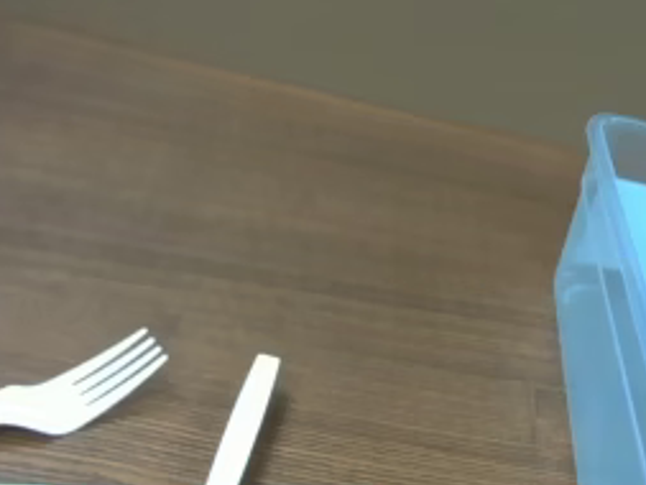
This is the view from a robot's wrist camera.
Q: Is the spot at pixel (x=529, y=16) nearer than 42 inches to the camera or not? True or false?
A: True.
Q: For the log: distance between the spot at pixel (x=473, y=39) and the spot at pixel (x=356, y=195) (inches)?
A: 6.3 inches.
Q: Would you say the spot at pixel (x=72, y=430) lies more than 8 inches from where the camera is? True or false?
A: True.
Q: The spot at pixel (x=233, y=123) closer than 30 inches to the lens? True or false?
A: True.
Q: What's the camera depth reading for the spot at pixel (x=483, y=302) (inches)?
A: 16.9 inches.
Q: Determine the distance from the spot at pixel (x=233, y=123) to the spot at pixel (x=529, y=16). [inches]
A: 8.3 inches.
